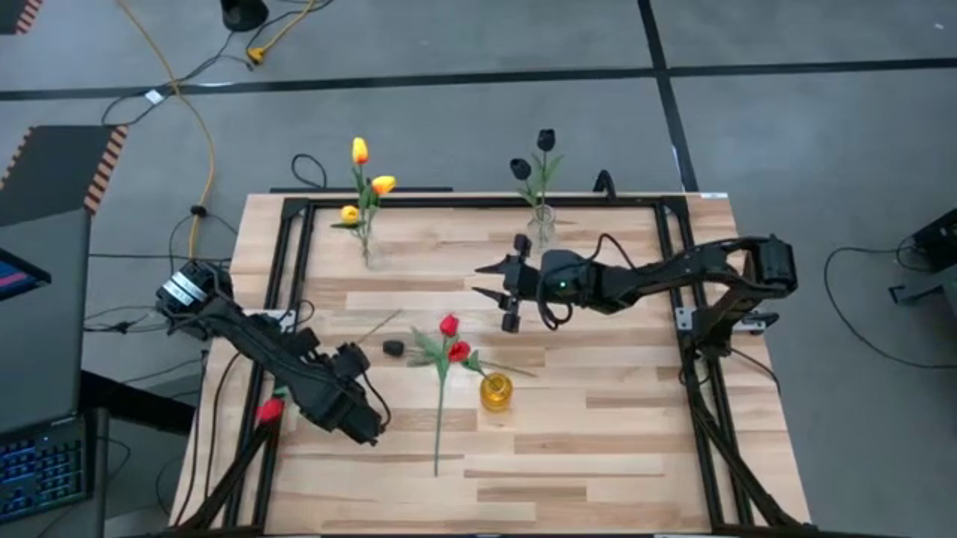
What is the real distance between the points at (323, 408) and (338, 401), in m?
0.022
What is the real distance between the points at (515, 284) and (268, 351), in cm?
39.3
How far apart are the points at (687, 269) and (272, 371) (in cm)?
61.5
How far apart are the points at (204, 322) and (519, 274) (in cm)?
47.4
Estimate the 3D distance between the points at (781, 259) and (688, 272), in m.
0.123
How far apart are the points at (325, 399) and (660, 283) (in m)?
0.532
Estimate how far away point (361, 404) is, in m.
0.757
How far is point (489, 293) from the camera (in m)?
0.896
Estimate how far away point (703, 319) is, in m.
0.901
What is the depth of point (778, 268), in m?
0.670
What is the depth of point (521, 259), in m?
0.898
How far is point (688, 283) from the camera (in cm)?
73.7
